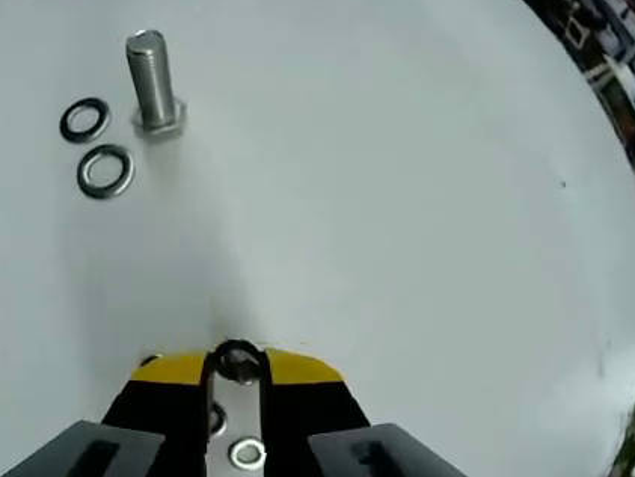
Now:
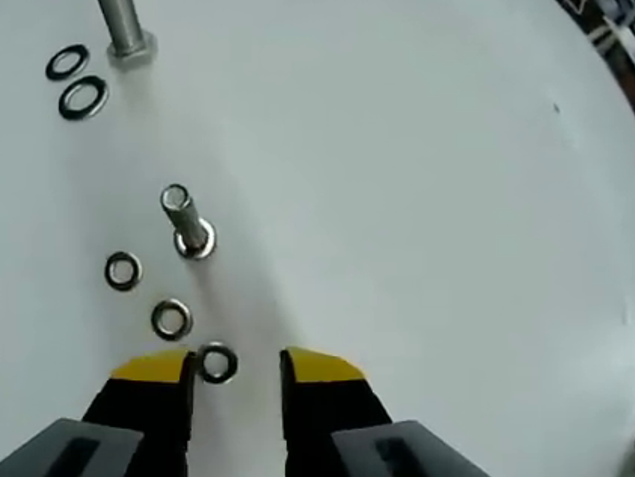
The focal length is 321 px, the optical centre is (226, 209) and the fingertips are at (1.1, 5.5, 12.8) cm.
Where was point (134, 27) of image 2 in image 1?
[166, 97]
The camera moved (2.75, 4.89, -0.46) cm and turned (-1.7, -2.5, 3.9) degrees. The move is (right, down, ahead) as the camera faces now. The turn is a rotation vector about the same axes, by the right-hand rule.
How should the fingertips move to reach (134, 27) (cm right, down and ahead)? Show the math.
Match in image 1: (166, 97)
Lens distortion: too large to triangulate
Depth ≈ 16.7 cm
Right of the camera ≈ -5.6 cm
Down from the camera ≈ -11.1 cm
From the fingertips = (right, down, depth) - fingertips = (-5.6, -11.1, 16.7) - (1.1, 5.5, 12.8) = (-6.7, -16.6, 3.9) cm
Would closing now pinch that exact spot? no
